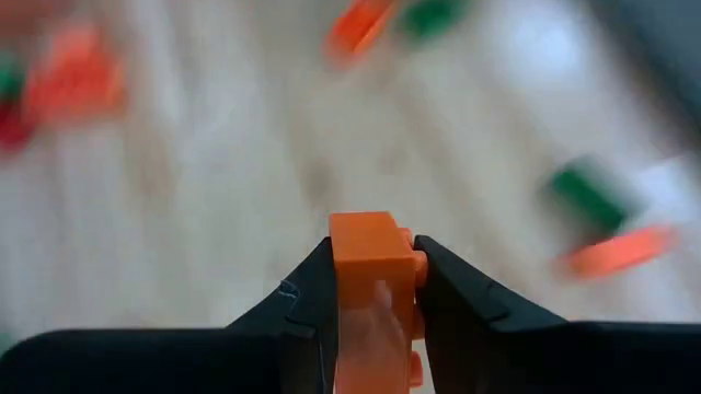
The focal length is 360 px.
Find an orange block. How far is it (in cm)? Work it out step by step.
Location: (629, 250)
Edge pixels: (617, 236), (627, 267)
Size in the image = √((627 − 617)² + (267 − 236)²) = 33 px
Real size ≈ 2.4 cm
Distance = focal length × real size / size in the image = 360 × 2.4 / 33 = 26.2 cm
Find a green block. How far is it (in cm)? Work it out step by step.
Location: (577, 184)
Edge pixels: (564, 167), (620, 226)
Size in the image = √((620 − 564)² + (226 − 167)²) = 81 px
Real size ≈ 6.2 cm
Distance = focal length × real size / size in the image = 360 × 6.2 / 81 = 27.6 cm
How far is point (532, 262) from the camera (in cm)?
28.7
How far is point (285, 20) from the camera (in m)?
0.34
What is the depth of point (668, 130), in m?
0.34
